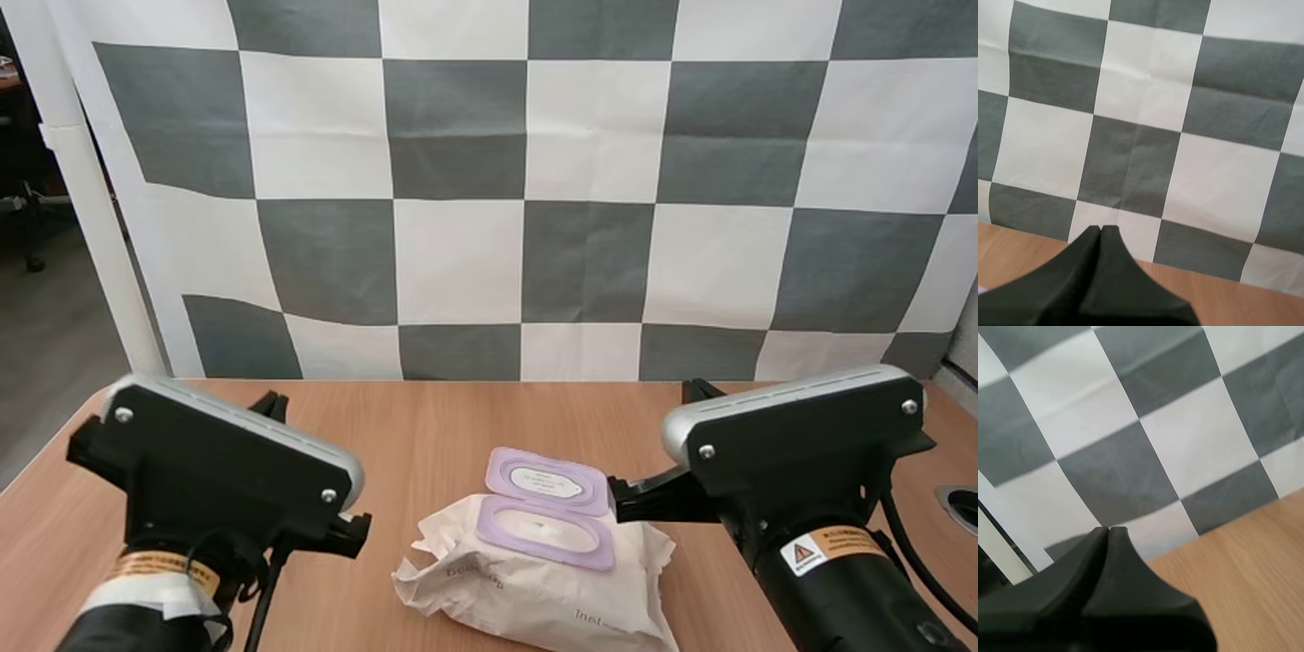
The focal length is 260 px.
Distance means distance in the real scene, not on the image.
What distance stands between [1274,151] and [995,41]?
1.598ft

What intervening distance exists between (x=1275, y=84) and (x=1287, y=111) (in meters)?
0.045

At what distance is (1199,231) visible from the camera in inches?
17.87

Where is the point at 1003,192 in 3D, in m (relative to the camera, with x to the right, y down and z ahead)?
(-0.249, 0.052, 0.465)

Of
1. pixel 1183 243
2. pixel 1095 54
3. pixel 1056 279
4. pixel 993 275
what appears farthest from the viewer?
pixel 1183 243

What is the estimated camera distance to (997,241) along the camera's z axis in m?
0.427

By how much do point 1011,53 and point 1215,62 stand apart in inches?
13.20

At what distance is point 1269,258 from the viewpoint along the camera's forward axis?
444 millimetres

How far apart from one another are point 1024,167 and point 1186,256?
1.078 ft

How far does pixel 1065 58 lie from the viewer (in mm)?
432

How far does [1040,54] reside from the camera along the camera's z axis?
1.413 ft

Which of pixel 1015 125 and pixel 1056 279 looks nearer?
pixel 1056 279

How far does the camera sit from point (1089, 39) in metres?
0.426

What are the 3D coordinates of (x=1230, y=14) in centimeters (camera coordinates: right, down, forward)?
(13.5, -22.4, 40.0)

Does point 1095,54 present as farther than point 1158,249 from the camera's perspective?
No

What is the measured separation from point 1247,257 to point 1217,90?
0.936 feet

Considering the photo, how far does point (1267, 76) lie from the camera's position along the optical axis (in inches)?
15.93

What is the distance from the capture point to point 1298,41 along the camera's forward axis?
0.391m

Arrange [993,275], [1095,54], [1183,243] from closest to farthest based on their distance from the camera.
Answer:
[993,275]
[1095,54]
[1183,243]

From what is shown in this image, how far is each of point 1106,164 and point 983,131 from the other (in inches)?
8.93

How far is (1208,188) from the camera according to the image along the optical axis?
441 millimetres

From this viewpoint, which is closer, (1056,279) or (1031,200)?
(1056,279)

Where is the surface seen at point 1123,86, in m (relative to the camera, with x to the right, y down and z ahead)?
(-0.029, -0.129, 0.439)
